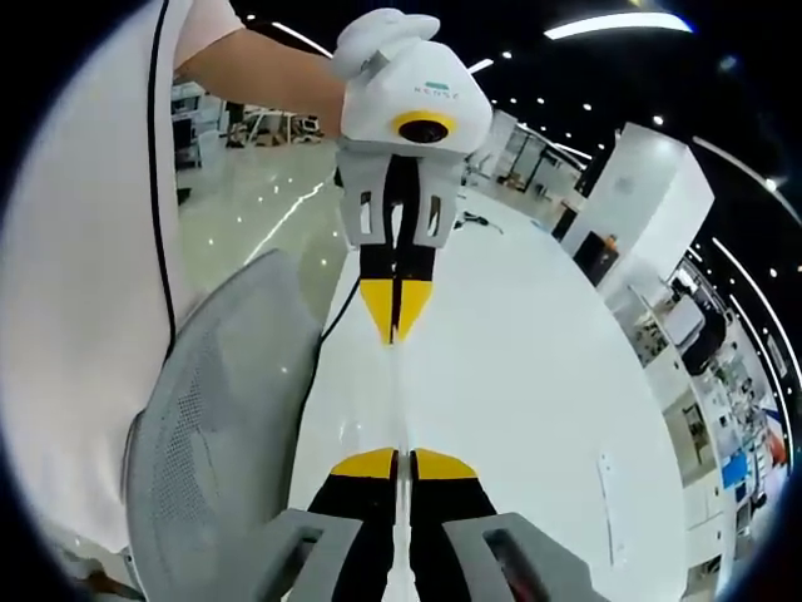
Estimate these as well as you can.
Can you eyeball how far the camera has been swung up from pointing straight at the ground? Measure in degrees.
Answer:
52°.
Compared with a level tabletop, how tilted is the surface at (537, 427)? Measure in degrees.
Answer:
0°.
